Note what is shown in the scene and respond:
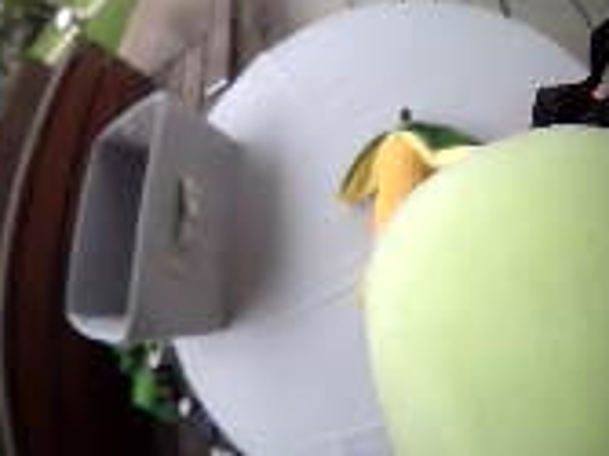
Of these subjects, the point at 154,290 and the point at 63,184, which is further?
the point at 63,184

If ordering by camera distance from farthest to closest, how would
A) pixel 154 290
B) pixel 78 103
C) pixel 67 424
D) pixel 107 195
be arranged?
1. pixel 78 103
2. pixel 67 424
3. pixel 107 195
4. pixel 154 290

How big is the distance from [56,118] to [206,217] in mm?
1151

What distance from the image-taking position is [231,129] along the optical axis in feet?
1.582

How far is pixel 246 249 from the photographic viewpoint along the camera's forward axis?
0.414m

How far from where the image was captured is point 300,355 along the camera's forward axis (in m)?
0.364

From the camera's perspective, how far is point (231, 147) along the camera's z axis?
454mm

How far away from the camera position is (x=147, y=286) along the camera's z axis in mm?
300

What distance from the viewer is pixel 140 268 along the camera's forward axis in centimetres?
29.3

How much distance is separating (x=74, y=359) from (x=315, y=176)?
1.079 meters

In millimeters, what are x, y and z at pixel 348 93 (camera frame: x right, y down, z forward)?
(72, -199, 402)

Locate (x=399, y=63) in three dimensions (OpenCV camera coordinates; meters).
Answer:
(0.150, -0.234, 0.378)

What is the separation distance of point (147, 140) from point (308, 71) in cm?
31.9

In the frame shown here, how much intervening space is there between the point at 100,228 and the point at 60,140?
2.949 feet

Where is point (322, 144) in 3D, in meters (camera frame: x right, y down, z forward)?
(0.029, -0.119, 0.400)

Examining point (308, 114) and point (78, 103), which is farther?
point (78, 103)

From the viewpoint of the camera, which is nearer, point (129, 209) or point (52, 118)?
point (129, 209)

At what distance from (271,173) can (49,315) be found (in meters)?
0.998

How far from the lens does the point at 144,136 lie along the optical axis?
1.448ft

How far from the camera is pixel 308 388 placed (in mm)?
353

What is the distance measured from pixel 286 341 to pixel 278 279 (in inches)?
3.34

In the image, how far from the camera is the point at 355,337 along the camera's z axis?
34.8 cm

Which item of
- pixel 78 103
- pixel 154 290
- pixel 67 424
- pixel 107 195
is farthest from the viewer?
pixel 78 103
